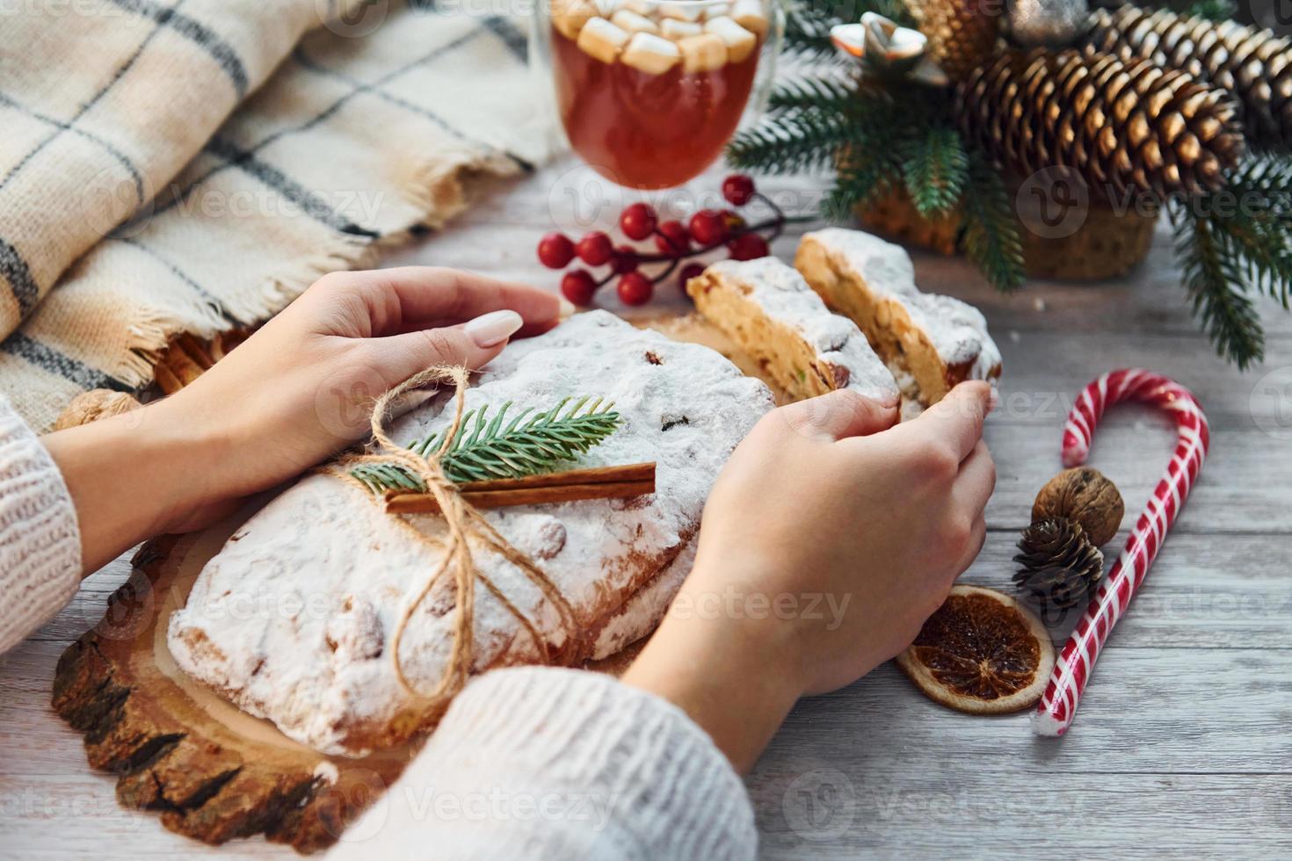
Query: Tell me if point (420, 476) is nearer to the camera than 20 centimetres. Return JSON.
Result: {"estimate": false}
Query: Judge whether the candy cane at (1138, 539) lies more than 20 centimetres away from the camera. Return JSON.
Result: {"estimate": true}
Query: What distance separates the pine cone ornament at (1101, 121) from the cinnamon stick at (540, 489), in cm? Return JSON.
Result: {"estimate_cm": 27.2}
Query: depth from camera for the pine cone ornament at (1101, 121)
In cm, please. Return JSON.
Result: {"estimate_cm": 56.7}
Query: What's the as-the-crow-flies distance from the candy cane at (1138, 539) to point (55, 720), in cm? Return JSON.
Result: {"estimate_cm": 35.0}
